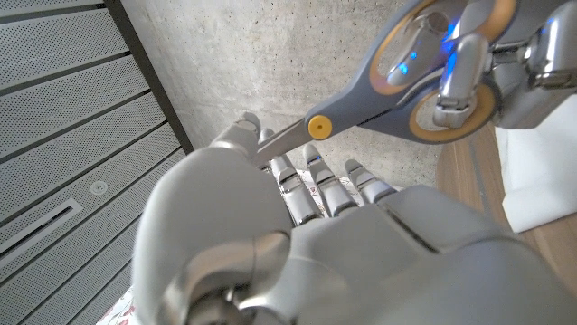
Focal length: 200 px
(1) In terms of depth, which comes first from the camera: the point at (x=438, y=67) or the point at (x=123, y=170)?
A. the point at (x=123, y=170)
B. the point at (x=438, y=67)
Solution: B
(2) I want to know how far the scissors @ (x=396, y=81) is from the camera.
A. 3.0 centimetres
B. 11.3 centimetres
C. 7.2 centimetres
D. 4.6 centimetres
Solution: B
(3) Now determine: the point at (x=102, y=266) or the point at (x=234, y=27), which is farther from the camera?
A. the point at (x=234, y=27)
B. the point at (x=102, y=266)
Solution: B
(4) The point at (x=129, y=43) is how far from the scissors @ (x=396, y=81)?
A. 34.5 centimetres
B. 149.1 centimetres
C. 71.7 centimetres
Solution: B
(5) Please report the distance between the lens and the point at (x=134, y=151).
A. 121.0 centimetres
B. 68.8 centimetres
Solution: A
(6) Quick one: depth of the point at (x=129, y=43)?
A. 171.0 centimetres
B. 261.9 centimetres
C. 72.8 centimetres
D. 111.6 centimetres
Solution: D
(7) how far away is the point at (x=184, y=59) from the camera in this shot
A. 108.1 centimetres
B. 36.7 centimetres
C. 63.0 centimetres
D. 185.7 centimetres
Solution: A
